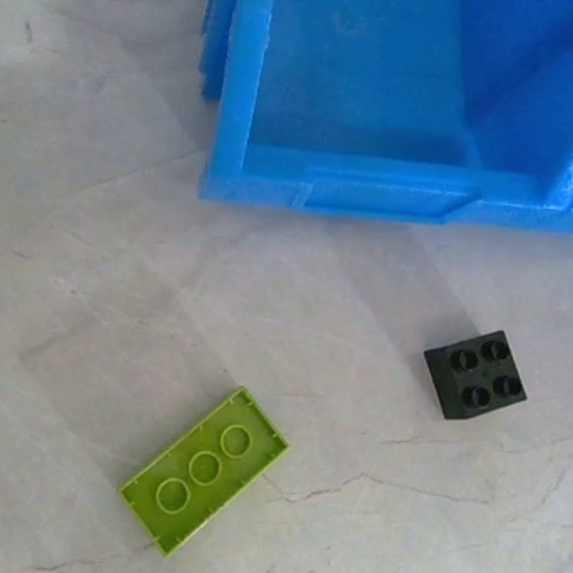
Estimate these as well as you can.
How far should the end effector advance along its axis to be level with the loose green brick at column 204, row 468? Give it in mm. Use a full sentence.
The forward offset of the loose green brick at column 204, row 468 from the gripper's fingertips along the tool axis is 124 mm.
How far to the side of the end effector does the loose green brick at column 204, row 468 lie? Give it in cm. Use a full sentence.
The sideways correction needed to align the end effector with the loose green brick at column 204, row 468 is 1.8 cm to the left.
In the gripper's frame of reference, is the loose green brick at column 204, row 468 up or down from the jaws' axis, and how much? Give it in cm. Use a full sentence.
In the gripper frame, the vertical correction needed to align with the loose green brick at column 204, row 468 is 13.0 cm down.
